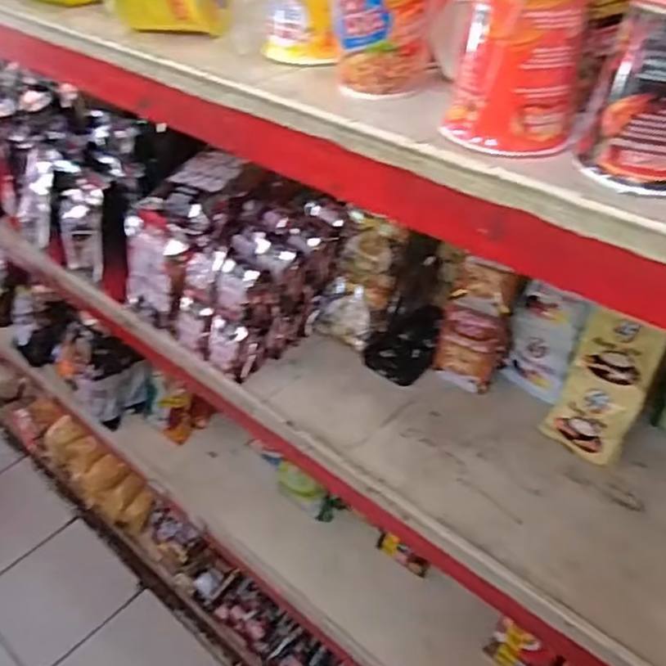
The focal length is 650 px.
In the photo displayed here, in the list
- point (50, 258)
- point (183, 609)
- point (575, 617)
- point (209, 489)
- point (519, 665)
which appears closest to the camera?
point (575, 617)

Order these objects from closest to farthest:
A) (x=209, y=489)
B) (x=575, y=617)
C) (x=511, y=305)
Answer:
(x=575, y=617) → (x=511, y=305) → (x=209, y=489)

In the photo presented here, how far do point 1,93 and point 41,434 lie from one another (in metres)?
0.953

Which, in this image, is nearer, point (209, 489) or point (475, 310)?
point (475, 310)

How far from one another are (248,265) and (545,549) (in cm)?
46.9

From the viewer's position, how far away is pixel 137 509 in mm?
1657

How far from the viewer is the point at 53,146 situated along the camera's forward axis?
1.012 metres

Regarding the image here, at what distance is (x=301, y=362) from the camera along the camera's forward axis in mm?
909

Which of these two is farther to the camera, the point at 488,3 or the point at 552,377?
the point at 552,377

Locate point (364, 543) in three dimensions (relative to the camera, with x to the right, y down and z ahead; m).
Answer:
(0.055, 0.368, 1.131)

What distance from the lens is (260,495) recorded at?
3.865 ft

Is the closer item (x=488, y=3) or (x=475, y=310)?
(x=488, y=3)

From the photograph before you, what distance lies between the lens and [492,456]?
76.7cm

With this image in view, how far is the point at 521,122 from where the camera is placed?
462 millimetres

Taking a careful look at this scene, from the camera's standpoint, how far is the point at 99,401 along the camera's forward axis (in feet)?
4.289

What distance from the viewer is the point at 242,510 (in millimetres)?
1167

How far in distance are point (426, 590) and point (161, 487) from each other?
51.2 centimetres

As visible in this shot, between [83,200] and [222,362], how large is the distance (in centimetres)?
34.9

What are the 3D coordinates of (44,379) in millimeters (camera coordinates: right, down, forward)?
(-636, 102, 1431)

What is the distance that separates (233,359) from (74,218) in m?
0.361

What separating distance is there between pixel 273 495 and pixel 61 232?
0.577 m

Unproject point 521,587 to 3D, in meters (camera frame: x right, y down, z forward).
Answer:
(0.184, 0.248, 0.633)

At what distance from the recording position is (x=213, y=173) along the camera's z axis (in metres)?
0.907
